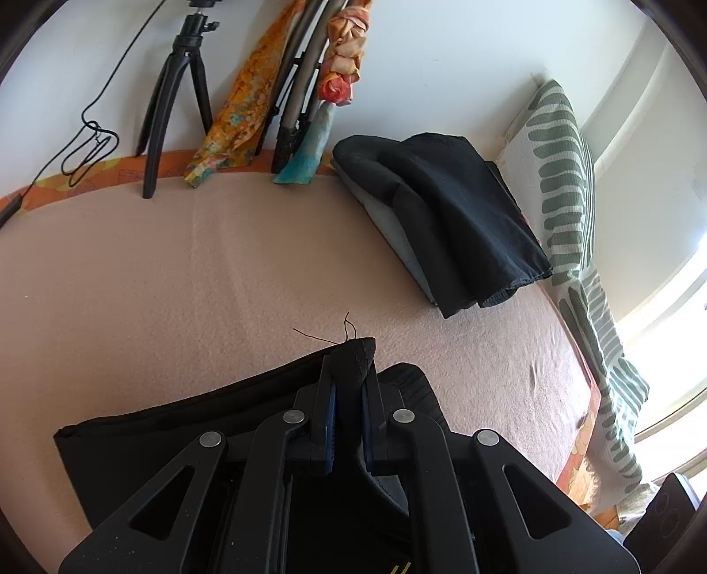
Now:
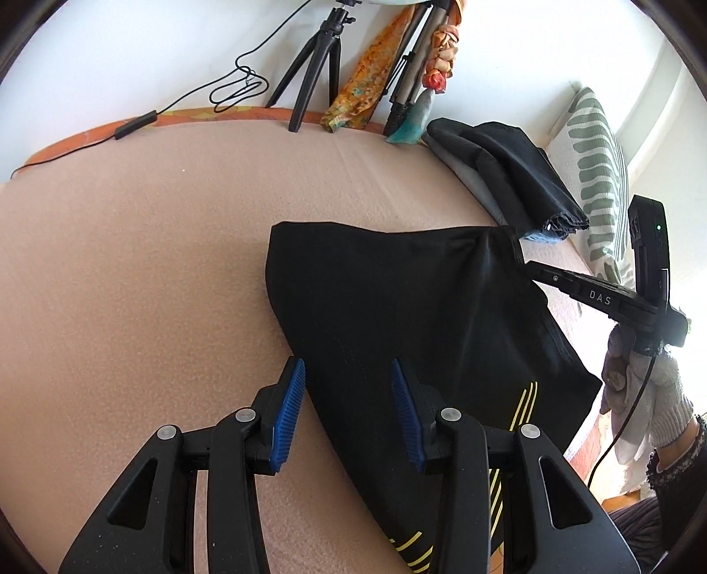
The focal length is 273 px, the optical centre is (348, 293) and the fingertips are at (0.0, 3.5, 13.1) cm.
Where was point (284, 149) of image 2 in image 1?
[123, 236]
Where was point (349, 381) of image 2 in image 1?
out of view
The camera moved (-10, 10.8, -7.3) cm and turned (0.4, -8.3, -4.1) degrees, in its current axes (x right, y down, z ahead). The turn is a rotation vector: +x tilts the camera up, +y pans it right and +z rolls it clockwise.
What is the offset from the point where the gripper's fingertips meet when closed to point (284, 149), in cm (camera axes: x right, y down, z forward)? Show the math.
Same point in image 1: (123, 236)
Lens distortion: too large to triangulate
Depth by eye ≈ 28.6 cm
Right of the camera ≈ -7.7 cm
Down from the camera ≈ -17.2 cm
Offset = (right, down, depth) - fingertips = (-7.7, -17.2, 28.6) - (0.0, 3.5, 13.1) = (-7.7, -20.7, 15.5) cm
If I closed now, would that point be between the fingertips? no
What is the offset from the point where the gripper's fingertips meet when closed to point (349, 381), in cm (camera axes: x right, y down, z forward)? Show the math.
Same point in image 1: out of view, so can't triangulate
Depth by eye ≈ 13.6 cm
Right of the camera = (x - centre x) * depth / focal length = (349 - 348) * 13.6 / 273 = 0.0 cm
Down from the camera = (y - centre y) * depth / focal length = (381 - 293) * 13.6 / 273 = 4.4 cm
Offset = (right, down, depth) - fingertips = (0.0, 4.4, 13.6) - (0.0, 3.5, 13.1) = (0.0, 0.9, 0.5) cm
If I closed now, would that point be between the fingertips? maybe
